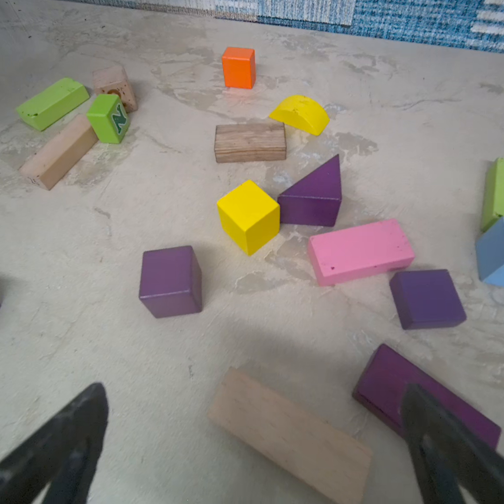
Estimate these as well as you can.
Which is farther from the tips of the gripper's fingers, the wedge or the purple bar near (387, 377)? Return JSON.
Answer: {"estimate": "wedge"}
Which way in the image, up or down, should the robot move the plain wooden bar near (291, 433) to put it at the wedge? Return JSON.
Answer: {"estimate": "up"}
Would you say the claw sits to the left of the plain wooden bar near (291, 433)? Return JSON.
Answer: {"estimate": true}
